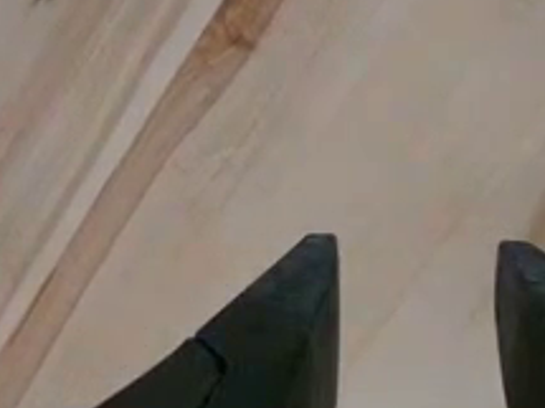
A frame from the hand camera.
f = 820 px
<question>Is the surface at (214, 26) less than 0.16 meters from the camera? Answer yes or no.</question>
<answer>no</answer>
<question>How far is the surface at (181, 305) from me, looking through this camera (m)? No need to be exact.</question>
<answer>0.24 meters</answer>
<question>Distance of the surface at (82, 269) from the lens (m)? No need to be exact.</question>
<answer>0.25 meters</answer>
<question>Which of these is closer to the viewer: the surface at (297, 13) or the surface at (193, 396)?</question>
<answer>the surface at (193, 396)</answer>
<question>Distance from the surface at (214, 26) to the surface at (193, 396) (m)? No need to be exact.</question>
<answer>0.17 meters</answer>
